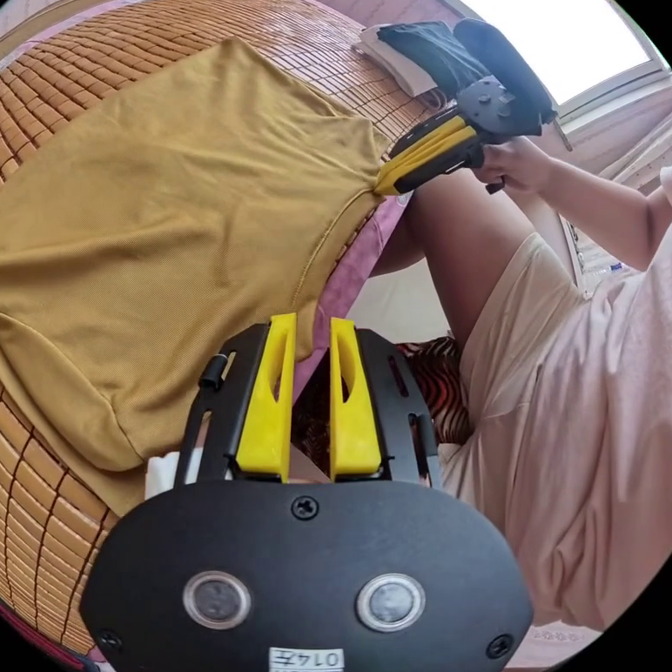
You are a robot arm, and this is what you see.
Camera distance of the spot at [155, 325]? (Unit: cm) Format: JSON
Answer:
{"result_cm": 13.7}
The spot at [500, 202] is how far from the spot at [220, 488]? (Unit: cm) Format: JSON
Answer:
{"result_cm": 44.0}
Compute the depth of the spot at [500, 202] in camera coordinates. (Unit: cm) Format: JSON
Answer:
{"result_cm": 29.4}
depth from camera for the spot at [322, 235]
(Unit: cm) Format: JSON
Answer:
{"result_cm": 21.1}
